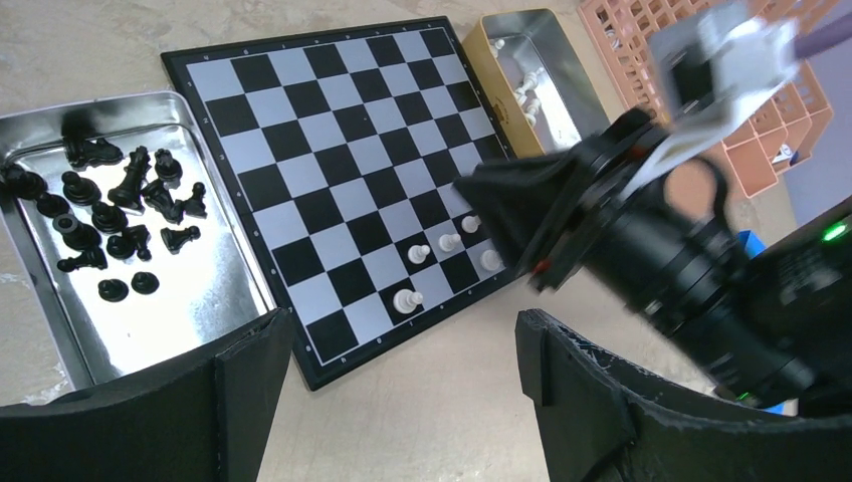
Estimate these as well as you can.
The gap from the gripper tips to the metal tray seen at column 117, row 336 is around 24.6 centimeters.
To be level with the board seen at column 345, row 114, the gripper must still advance 25.9 centimeters.
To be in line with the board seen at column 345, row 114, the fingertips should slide 6.9 centimeters to the left.
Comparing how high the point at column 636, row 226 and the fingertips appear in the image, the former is higher.
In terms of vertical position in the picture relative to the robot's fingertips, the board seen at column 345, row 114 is further up.
